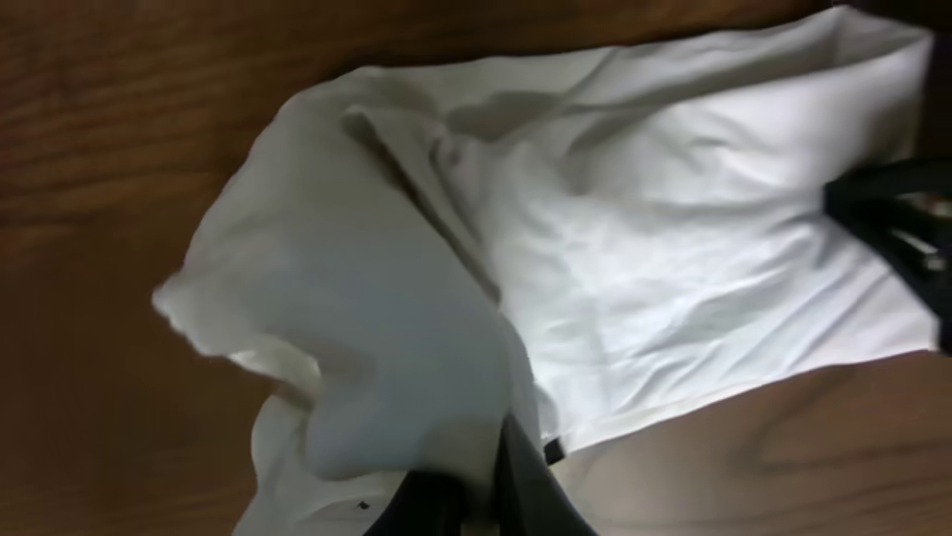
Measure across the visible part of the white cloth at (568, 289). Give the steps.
True span ≈ 19.7 cm
Opposite edges: (519, 58), (600, 439)
Span in the image = √((600 - 519)² + (439 - 58)²) = 390 px
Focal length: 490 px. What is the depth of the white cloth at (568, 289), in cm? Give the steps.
Distance = focal length · true span / span in the image = 490 · 19.7 / 390 = 24.8 cm
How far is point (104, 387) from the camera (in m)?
0.264
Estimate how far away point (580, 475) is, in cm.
25.7
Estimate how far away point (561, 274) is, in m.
0.228
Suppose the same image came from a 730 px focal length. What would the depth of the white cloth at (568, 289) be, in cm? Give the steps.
Distance = focal length · true span / span in the image = 730 · 19.7 / 390 = 36.9 cm
